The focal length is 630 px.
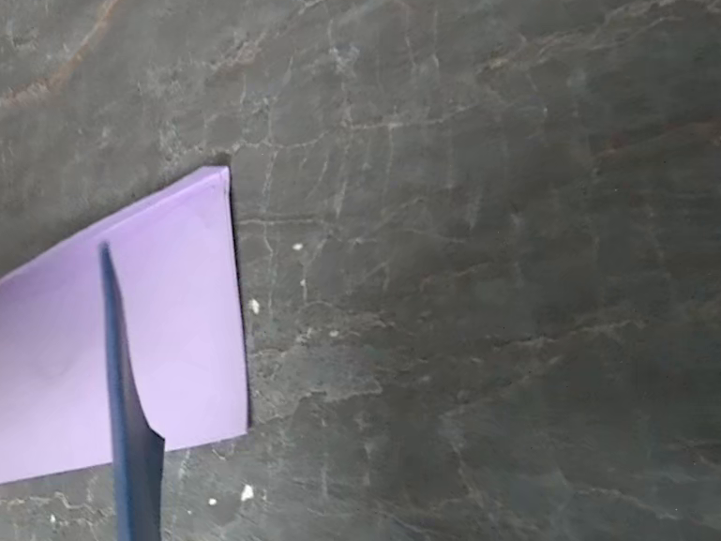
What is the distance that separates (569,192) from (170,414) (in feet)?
0.514

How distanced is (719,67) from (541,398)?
92 millimetres

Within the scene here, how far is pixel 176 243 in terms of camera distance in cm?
27.8

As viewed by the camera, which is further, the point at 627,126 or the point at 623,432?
the point at 627,126

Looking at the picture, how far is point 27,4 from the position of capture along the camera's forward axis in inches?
15.11

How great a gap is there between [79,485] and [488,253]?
191 mm

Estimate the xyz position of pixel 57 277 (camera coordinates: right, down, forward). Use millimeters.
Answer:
(-155, 0, 305)

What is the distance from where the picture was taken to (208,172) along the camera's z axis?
10.95 inches

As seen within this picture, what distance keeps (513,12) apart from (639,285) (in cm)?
9.5

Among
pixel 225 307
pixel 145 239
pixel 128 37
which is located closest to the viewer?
pixel 225 307

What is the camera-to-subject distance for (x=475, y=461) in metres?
0.207

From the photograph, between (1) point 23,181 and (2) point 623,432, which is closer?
(2) point 623,432

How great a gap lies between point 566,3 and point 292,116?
9.3cm

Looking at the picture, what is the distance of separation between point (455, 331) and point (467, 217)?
0.035 m

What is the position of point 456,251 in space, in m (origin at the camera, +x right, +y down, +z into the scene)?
(0.027, -0.004, 0.229)

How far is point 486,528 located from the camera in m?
0.200

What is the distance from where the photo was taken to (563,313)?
8.33 inches

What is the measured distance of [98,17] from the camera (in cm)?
34.6

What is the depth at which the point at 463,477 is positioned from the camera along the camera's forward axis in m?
0.206

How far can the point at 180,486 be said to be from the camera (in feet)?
0.792

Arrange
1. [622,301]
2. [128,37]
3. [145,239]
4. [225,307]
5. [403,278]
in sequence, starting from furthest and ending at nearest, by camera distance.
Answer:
[128,37], [145,239], [225,307], [403,278], [622,301]

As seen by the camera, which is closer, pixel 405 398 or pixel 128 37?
pixel 405 398

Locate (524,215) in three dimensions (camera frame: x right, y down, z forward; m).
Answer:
(0.045, -0.014, 0.225)
